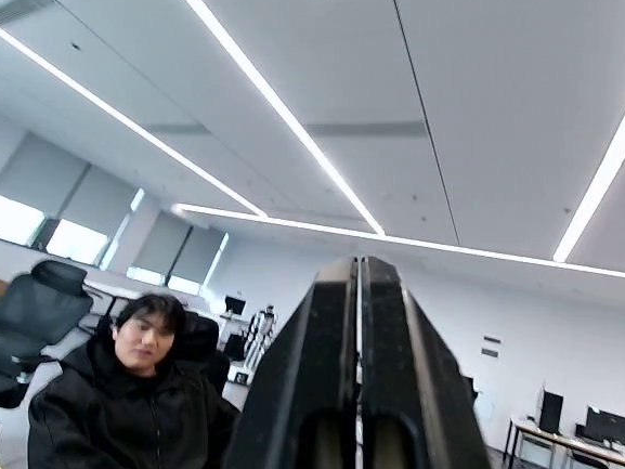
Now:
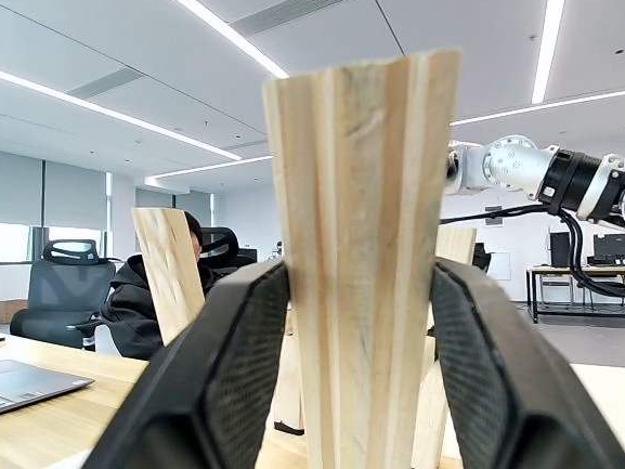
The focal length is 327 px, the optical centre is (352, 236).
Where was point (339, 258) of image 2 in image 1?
out of view
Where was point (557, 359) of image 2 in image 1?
out of view
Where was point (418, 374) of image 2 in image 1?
out of view
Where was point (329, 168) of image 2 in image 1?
out of view
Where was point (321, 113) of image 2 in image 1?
out of view
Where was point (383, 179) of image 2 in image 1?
out of view
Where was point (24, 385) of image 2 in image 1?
out of view
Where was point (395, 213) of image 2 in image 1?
out of view
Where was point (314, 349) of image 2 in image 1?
out of view
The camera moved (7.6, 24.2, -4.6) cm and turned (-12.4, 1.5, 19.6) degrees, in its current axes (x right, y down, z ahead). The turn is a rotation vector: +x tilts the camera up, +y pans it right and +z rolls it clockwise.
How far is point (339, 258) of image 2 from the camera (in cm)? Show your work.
Match in image 1: out of view, so can't triangulate
Estimated depth ≈ 8.6 cm
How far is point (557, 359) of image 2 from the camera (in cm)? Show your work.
Match in image 1: out of view, so can't triangulate
Estimated depth ≈ 5.7 cm
